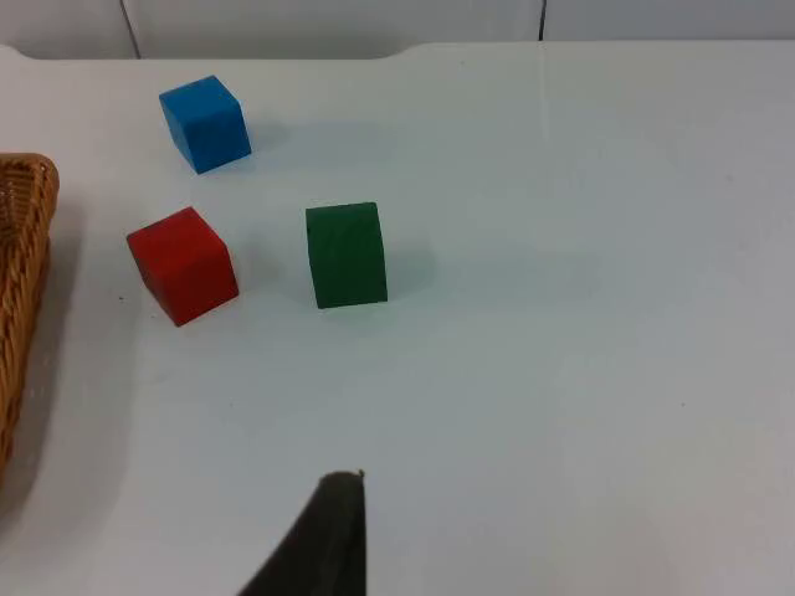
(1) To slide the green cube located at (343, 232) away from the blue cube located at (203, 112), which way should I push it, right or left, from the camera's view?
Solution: Right
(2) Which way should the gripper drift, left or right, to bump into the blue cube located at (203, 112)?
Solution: Left
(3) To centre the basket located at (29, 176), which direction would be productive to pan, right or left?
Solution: Left
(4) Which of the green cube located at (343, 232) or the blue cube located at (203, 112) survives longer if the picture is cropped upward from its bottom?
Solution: The blue cube
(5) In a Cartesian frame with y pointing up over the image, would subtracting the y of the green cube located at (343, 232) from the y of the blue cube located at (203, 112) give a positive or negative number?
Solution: Positive
